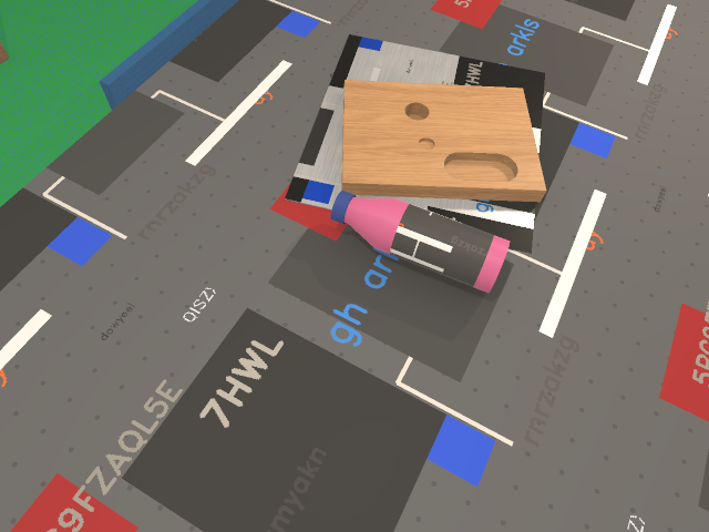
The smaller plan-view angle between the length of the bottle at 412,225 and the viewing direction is 71 degrees.
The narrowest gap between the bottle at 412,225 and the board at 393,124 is 2.0 centimeters.
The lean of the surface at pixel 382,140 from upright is 90 degrees.
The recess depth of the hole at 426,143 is 0.4 centimeters.
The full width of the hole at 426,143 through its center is 1.7 centimeters.
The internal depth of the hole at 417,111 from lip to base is 1.8 centimeters.
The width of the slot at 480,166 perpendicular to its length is 3.9 centimeters.
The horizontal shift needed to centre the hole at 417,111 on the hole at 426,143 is 4.9 centimeters.
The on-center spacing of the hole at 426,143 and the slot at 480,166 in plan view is 6.2 centimeters.
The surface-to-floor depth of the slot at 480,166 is 1.2 centimeters.
